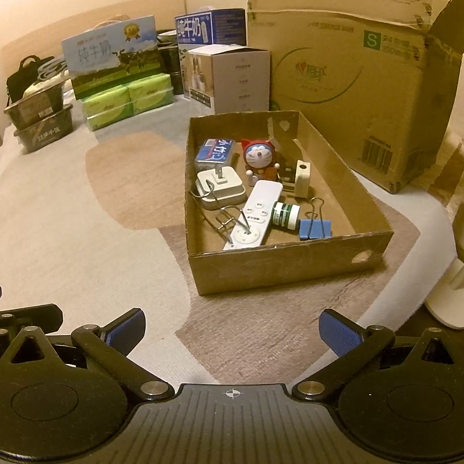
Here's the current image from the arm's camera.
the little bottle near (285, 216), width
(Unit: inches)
~1.3in
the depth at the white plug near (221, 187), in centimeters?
~35.3cm
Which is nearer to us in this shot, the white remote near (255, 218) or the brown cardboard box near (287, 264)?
the brown cardboard box
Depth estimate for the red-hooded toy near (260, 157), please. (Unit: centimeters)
~36.2cm
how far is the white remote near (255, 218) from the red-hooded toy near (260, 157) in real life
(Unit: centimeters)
~9.8cm
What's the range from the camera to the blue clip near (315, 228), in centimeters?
~31.8cm
